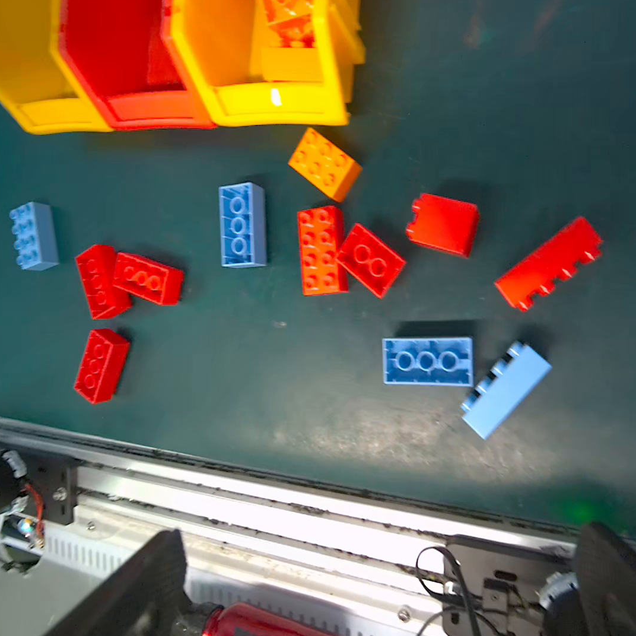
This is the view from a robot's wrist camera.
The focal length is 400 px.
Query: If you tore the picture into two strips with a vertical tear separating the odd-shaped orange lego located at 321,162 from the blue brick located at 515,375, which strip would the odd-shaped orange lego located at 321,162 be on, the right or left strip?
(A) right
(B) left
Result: (B)
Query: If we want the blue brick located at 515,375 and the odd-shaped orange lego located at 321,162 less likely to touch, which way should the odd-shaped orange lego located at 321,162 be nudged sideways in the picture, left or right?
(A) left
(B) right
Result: (A)
